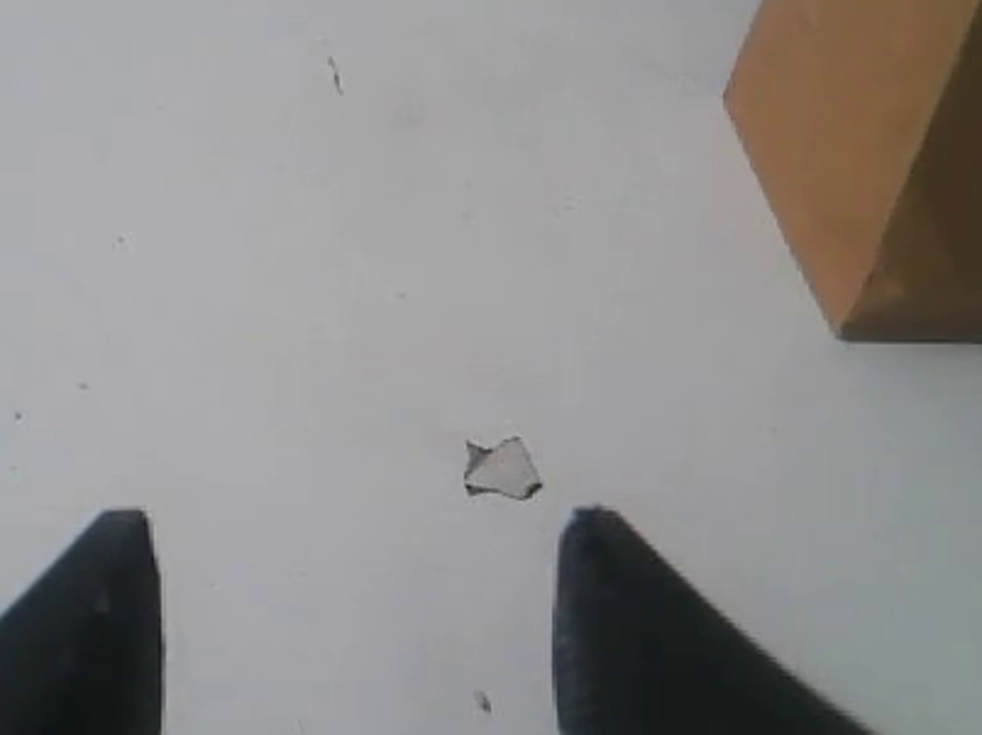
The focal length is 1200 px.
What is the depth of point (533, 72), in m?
0.489
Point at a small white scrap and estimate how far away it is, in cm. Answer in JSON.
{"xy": [499, 470], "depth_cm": 31.8}
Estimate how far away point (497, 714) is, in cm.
26.2
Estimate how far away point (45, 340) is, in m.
0.350
